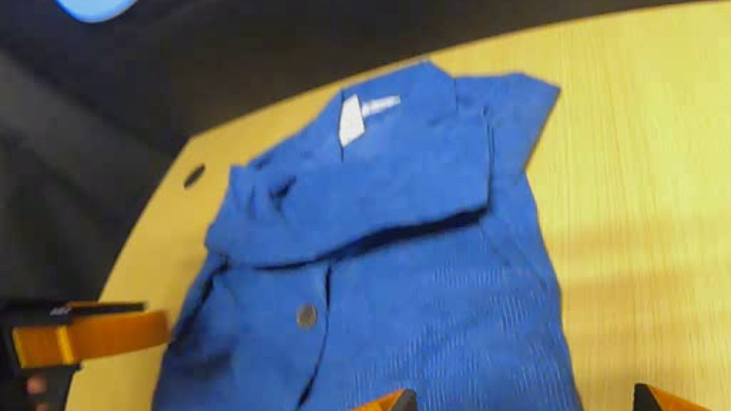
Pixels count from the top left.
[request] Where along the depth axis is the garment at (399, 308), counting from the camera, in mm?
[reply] 338 mm
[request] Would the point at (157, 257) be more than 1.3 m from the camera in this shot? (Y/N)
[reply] N
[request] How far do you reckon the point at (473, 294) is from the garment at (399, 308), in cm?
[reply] 6.0 cm
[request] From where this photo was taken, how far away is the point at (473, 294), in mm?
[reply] 311 mm
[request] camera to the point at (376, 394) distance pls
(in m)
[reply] 0.294 m
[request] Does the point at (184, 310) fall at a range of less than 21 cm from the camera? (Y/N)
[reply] N
